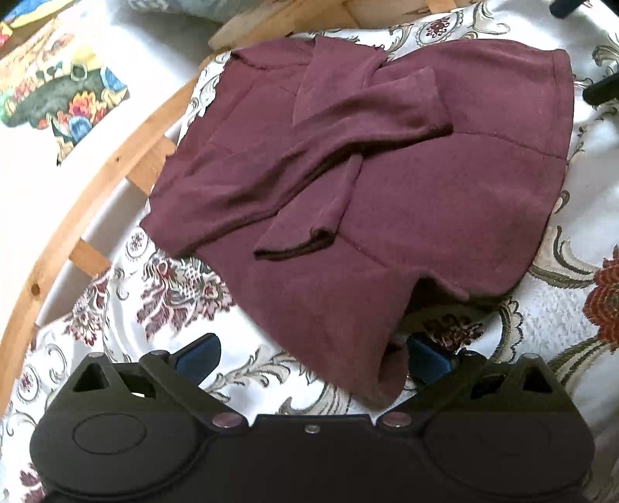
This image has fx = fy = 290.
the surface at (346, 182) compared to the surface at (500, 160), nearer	The surface at (500, 160)
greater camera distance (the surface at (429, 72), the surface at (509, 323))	The surface at (429, 72)
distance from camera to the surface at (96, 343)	33.2 centimeters
